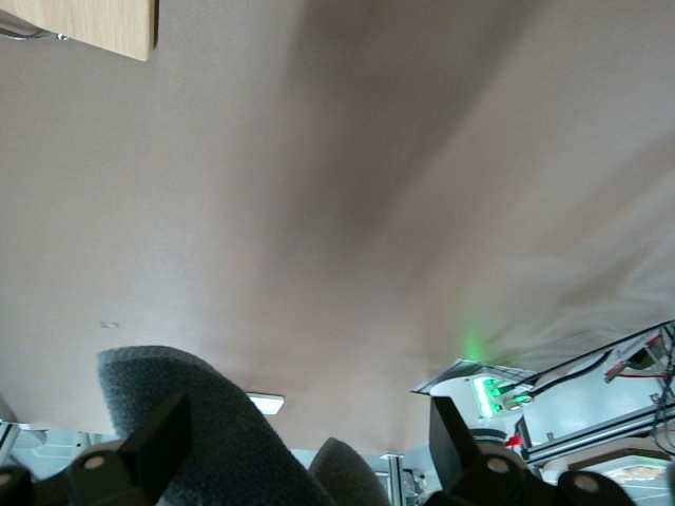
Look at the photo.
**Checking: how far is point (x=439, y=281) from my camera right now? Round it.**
About 60 cm

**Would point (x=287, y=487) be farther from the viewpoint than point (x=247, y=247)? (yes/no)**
No

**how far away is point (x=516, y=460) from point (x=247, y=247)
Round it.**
About 46 cm

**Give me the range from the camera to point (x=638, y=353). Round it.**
About 79 cm

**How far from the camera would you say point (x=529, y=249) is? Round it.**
About 54 cm

